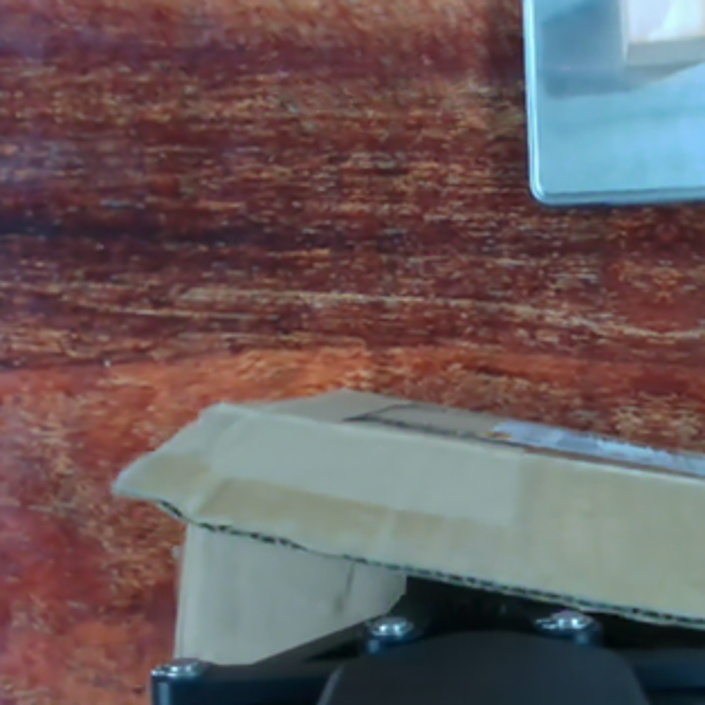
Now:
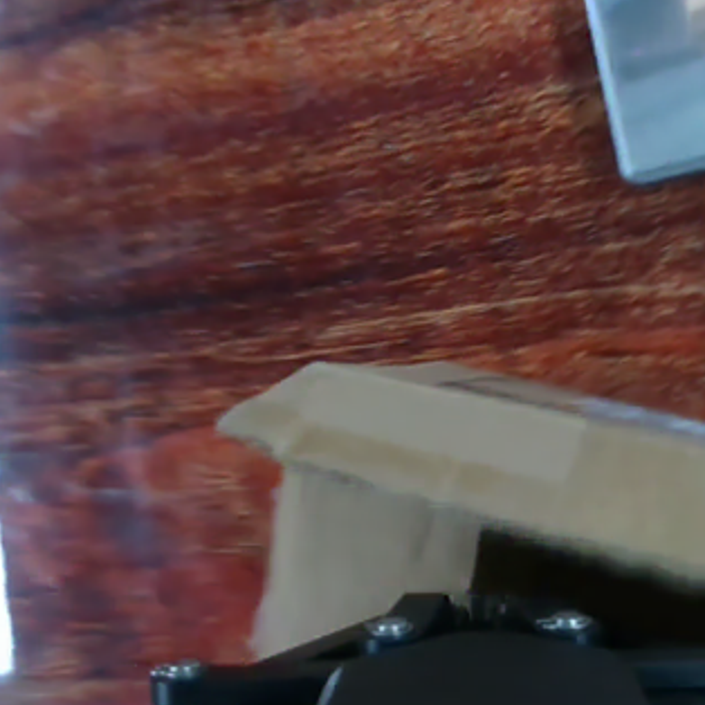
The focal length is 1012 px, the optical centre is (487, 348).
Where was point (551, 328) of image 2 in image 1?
[429, 334]
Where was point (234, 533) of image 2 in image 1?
[51, 490]
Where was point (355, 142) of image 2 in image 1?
[256, 96]
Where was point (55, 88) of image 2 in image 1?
out of view
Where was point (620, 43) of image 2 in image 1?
[551, 56]
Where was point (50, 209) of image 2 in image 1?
out of view
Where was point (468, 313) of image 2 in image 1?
[346, 301]
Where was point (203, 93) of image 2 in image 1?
[96, 6]
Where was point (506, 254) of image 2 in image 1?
[395, 248]
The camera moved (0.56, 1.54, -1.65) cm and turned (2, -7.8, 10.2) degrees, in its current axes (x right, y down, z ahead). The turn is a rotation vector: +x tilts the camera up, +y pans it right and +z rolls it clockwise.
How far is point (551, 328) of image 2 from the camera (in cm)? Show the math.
In image 1: (429, 334)
Lens distortion: small
Without the rotation = (429, 334) rotated by (-2, 7.8, -10.2) degrees = (568, 367)
Shift in y = 367 - 328 = 39 px
Pixels from centre = 367 - 348 = 19 px
Depth = (focal length · move down - pixels from centre · move ahead) / shift = (1012 · 1.54 - 19 · (-1.65)) / 39 = (1558.48 - (-31.35)) / 39 = 1589.83 / 39 = 40.8 cm
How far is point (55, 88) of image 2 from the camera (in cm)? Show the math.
In image 1: out of view, so can't triangulate
Depth by eye ≈ 45.9 cm
